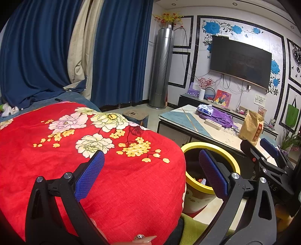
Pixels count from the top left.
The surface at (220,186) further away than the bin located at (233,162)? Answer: no
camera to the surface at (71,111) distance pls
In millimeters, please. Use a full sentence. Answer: The surface at (71,111) lies at roughly 435 mm from the camera.
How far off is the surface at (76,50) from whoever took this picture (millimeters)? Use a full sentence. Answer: From where the picture was taken, the surface at (76,50) is about 1095 mm away.
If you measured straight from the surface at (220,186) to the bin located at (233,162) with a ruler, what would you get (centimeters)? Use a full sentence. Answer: The straight-line distance between the surface at (220,186) and the bin located at (233,162) is 44.2 cm.
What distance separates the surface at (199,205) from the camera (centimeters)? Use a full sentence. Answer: The surface at (199,205) is at a depth of 32.8 cm.
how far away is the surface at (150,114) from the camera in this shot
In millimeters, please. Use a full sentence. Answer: From the lens, the surface at (150,114) is about 2137 mm away.
